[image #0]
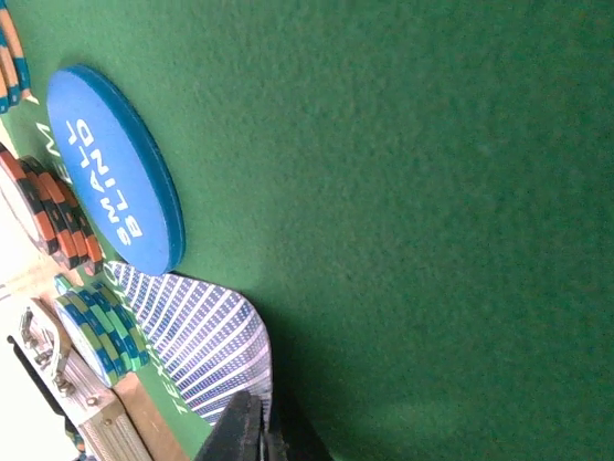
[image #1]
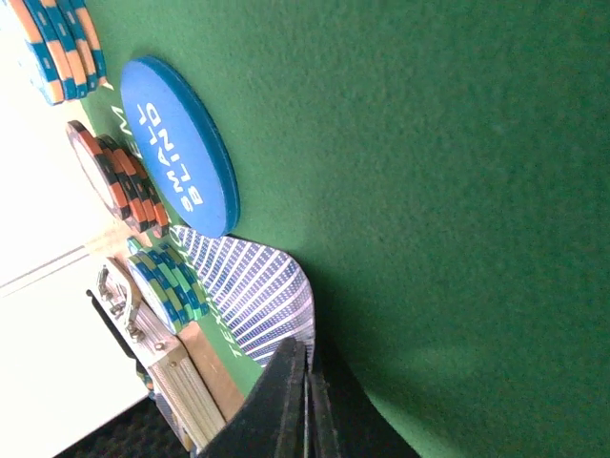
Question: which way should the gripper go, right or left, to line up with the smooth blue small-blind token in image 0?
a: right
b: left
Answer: b: left

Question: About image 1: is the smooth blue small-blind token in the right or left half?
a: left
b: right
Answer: a: left

